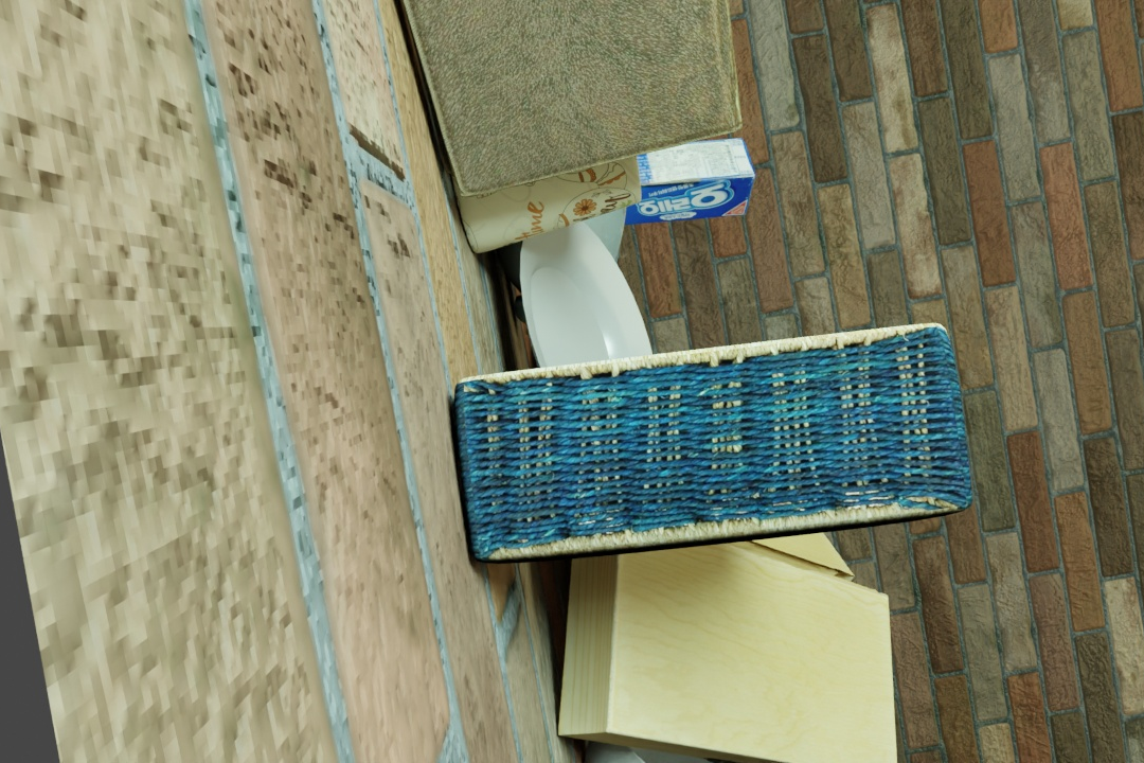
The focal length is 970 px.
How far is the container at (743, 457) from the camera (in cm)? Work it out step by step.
Edge pixels: (459, 473), (965, 414)
Actual size ~ 21.9 cm
Size in pixels = sqrt((965 - 459)**2 + (473 - 414)**2) = 509 px
Depth = focal length * actual size / size in pixels = 970 * 21.9 / 509 = 41.7 cm
